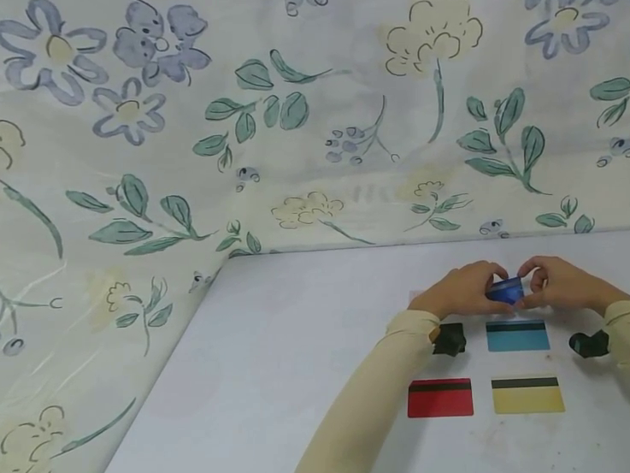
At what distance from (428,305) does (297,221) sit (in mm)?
323

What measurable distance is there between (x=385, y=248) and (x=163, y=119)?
0.42 m

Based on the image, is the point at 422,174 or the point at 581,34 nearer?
the point at 581,34

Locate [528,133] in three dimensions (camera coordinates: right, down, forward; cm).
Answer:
(30.8, -16.6, 54.9)

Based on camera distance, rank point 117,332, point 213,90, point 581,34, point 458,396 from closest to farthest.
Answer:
point 581,34, point 458,396, point 213,90, point 117,332

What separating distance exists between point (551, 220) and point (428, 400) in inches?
15.19

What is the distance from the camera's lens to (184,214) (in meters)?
0.71

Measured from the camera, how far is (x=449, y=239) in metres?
0.73

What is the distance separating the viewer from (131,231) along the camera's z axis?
0.66 metres

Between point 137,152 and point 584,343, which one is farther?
point 137,152

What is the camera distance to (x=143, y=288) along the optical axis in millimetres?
696

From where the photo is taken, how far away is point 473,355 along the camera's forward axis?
0.57 metres

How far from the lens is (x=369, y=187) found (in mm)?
687

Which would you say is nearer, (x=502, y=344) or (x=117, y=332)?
(x=502, y=344)

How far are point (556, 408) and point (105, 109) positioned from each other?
2.247 ft

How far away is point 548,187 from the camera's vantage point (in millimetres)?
605

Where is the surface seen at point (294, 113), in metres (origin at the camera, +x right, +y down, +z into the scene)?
(-0.027, -0.190, 0.588)

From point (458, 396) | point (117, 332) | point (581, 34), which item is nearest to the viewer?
point (581, 34)

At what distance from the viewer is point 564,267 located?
1.699ft

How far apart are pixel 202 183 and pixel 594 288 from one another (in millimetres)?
593

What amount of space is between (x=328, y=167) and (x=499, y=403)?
1.466ft

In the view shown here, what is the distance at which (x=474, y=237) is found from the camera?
724mm

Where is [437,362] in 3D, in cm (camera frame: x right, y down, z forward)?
(17.0, 19.6, 57.0)
